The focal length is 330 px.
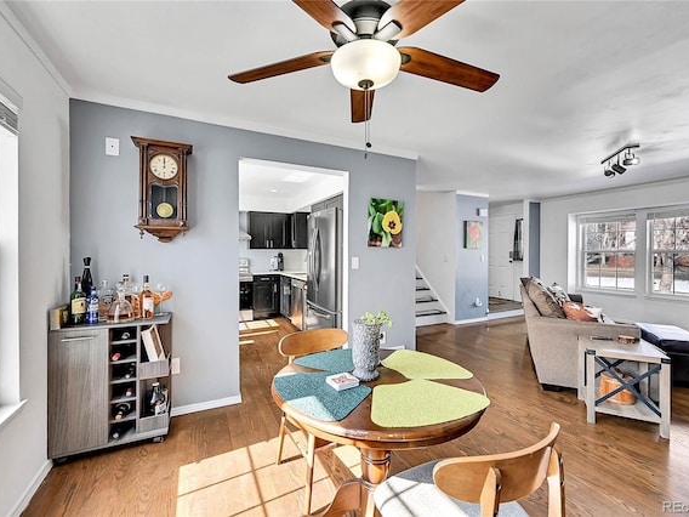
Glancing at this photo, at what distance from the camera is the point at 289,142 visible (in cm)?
310

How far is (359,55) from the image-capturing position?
1.21 meters

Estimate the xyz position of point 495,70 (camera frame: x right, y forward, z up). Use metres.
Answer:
(0.94, 2.04, 1.16)

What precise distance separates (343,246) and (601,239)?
546 cm

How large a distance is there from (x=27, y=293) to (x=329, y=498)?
75.0 inches

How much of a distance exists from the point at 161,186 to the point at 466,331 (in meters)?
4.79

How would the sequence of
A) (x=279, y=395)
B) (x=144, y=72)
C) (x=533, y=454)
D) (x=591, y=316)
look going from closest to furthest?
(x=533, y=454)
(x=279, y=395)
(x=144, y=72)
(x=591, y=316)

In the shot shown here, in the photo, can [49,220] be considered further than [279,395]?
Yes

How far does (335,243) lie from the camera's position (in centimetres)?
374

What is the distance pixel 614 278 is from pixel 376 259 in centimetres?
508

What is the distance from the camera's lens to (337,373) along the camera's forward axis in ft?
5.10

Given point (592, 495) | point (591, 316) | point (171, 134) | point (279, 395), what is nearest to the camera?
point (279, 395)

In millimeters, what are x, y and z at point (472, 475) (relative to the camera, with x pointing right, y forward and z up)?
(324, 830, -546)

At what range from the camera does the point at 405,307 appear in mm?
3736

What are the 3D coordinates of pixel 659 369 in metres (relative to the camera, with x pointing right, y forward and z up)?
(2.26, 2.33, -0.80)

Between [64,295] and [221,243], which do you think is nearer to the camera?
[64,295]

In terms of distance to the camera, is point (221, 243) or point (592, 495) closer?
point (592, 495)

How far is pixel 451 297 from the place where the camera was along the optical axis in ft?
19.8

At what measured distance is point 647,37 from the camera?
5.50 ft

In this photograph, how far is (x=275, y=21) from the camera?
5.39 ft

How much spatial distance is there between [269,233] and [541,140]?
476cm

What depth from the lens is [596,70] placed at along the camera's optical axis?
6.59ft

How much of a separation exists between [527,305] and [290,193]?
175 inches
